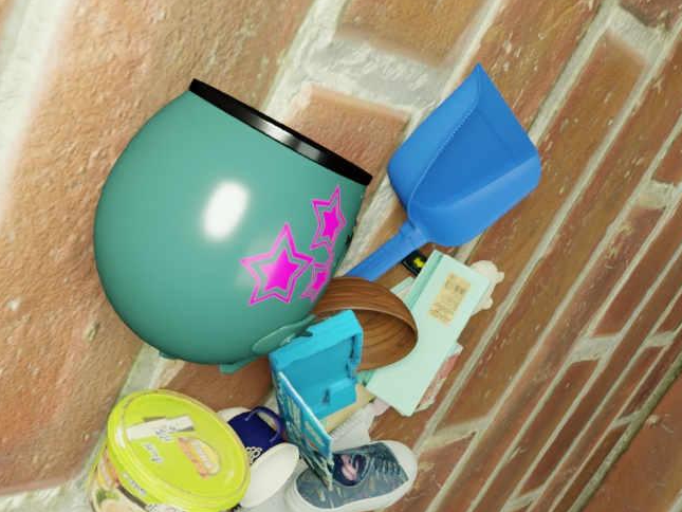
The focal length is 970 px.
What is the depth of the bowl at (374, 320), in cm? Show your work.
Edge pixels: (332, 279), (402, 358)
Physical span ≈ 11.5 cm
Span in the image = √((402 - 332)² + (358 - 279)²) = 106 px
Distance from the camera = focal length · physical span / span in the image = 970 · 11.5 / 106 = 105.2 cm
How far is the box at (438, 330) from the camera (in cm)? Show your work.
Edge pixels: (458, 262), (379, 399)
Physical span ≈ 18.8 cm
Span in the image = √((458 - 379)² + (399 - 262)²) = 158 px
Distance from the camera = focal length · physical span / span in the image = 970 · 18.8 / 158 = 115.4 cm
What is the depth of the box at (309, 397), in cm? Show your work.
Edge pixels: (340, 312), (326, 483)
Physical span ≈ 17.8 cm
Span in the image = √((340 - 326)² + (483 - 312)²) = 172 px
Distance from the camera = focal length · physical span / span in the image = 970 · 17.8 / 172 = 100.4 cm
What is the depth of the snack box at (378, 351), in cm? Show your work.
Edge pixels: (336, 277), (350, 415)
Physical span ≈ 17.3 cm
Span in the image = √((350 - 336)² + (415 - 277)²) = 139 px
Distance from the camera = focal length · physical span / span in the image = 970 · 17.3 / 139 = 120.7 cm
